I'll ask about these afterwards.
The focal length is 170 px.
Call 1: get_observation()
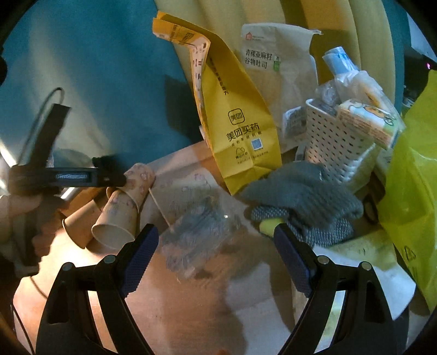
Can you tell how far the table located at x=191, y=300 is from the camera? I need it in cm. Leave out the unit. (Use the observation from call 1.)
16.1

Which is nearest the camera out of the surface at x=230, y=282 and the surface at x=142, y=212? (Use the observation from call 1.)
surface at x=230, y=282

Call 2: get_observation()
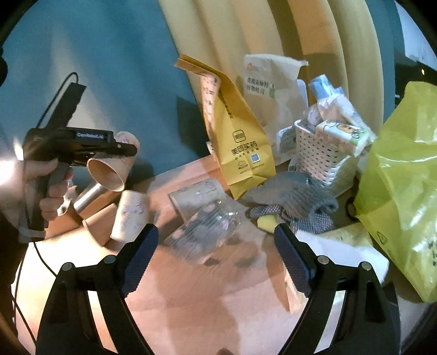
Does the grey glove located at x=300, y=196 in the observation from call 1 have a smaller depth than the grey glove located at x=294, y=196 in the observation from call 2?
yes

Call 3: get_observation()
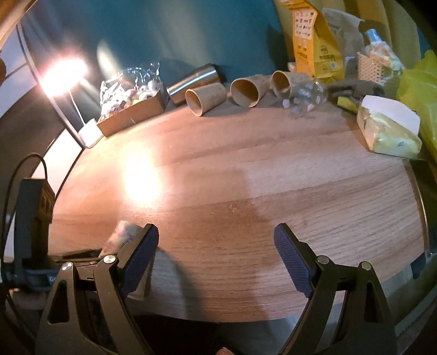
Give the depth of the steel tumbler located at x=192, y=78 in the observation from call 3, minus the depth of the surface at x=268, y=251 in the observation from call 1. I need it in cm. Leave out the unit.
23.6

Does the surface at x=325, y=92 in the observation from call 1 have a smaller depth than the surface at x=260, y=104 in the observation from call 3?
yes

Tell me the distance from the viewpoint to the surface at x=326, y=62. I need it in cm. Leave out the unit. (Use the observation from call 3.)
26.3

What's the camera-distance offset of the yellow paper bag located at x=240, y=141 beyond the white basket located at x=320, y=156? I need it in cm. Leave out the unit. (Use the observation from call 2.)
4.8

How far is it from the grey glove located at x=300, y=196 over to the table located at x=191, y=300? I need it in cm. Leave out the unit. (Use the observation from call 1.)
17.1

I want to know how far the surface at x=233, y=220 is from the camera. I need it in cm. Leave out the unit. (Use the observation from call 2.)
22.6

